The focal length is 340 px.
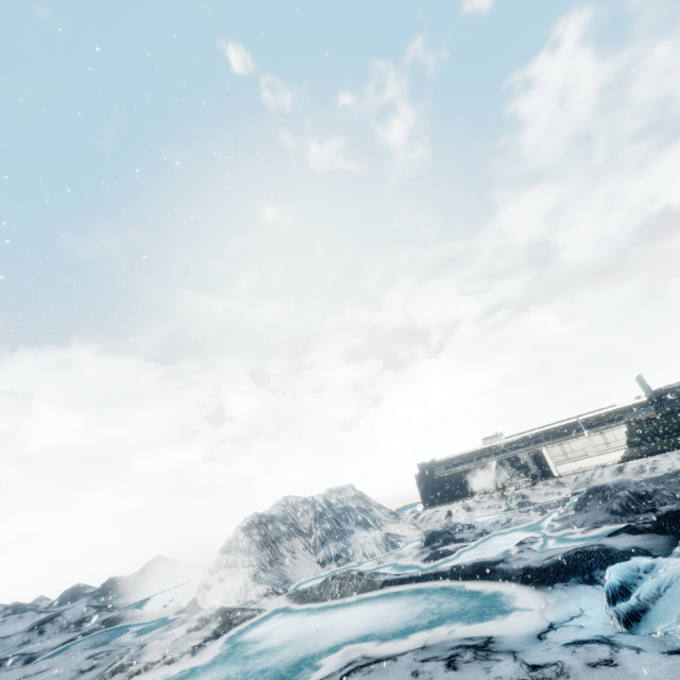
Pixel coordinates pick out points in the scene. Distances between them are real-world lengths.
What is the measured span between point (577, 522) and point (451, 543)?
24.8 feet

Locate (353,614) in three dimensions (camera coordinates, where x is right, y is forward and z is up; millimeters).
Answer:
(598, 15312, -12370)

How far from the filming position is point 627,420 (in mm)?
31125

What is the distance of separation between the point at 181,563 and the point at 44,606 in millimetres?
34763

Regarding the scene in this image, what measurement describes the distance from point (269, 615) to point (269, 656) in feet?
18.3

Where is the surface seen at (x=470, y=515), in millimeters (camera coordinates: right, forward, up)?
(11448, 29906, -15467)

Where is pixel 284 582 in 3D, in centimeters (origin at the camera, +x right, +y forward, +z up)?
(-381, 2325, -1660)

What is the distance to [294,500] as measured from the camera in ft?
114

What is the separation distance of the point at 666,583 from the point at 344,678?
8.38 meters

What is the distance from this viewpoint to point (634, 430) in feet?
99.2

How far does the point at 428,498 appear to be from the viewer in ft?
127

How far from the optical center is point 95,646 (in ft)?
67.7

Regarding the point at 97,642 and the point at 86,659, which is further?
the point at 97,642

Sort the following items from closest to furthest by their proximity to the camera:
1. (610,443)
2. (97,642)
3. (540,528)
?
(540,528)
(97,642)
(610,443)

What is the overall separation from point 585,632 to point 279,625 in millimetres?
14101

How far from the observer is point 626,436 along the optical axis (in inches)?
1200

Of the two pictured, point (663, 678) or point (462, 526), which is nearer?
point (663, 678)

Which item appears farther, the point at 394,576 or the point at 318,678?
the point at 394,576

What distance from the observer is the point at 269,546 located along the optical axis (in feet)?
88.5

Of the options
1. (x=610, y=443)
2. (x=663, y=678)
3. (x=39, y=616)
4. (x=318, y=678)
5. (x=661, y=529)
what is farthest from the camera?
(x=39, y=616)

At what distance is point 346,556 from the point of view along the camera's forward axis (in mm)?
26234

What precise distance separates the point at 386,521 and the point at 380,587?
19124 mm

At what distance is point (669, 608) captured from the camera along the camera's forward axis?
301 inches
